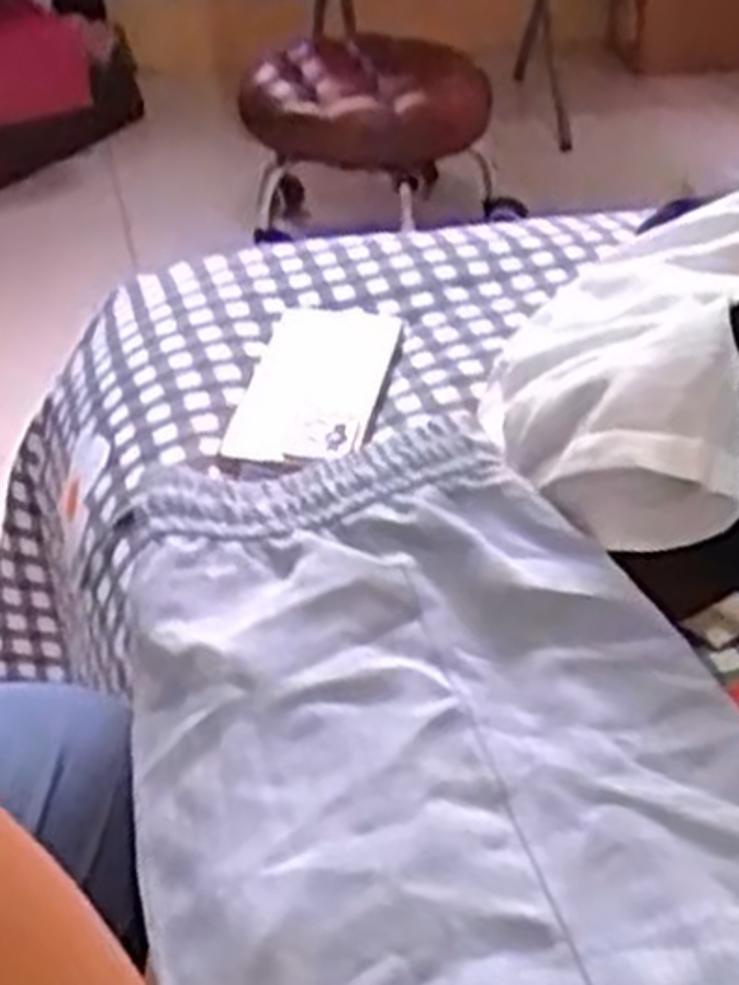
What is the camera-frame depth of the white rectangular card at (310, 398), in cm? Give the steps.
Opposite edges: (343, 309), (282, 468)
Actual size across the line of sight ≈ 9.7 cm
Apparent size = √((343 - 282)² + (468 - 309)²) = 170 px
Focal length ≈ 1440 px
Distance = focal length × actual size / apparent size = 1440 × 9.7 / 170 = 82.2 cm
